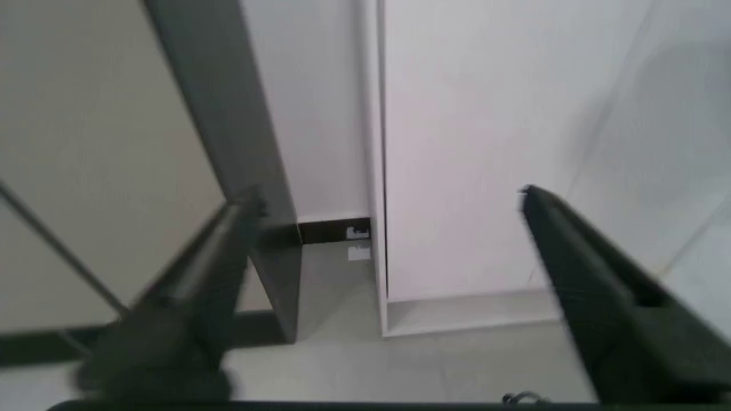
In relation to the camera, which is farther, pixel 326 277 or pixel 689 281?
pixel 326 277

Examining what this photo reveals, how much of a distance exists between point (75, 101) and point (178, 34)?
0.113 meters

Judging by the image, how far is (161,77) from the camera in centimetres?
31.8

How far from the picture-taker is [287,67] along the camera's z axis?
56.7cm

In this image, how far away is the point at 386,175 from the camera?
40.9 cm

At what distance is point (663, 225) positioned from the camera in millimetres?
500

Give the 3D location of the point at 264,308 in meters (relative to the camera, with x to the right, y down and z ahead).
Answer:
(-0.155, 0.152, 0.574)

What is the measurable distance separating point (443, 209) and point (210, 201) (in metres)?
0.271

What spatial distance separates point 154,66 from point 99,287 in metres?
0.353

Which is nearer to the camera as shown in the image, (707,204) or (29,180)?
(29,180)

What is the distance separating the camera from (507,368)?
62.3 cm

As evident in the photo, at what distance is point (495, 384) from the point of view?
606mm

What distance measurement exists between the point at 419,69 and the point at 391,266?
0.921ft

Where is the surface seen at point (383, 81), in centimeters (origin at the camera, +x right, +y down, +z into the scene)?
(1.6, -11.5, 33.3)

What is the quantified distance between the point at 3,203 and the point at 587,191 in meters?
0.660

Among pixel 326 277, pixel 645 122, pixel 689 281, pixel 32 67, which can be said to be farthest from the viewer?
pixel 326 277

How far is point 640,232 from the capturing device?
1.663 feet

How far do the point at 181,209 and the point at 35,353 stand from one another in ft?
1.626

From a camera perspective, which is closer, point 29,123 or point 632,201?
point 29,123

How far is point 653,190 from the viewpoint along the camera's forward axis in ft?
1.480

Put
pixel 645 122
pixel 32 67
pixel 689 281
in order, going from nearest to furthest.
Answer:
1. pixel 32 67
2. pixel 645 122
3. pixel 689 281

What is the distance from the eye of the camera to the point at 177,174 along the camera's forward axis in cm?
38.9

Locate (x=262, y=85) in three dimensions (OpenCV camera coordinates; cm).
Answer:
(-16.0, -19.5, 57.7)
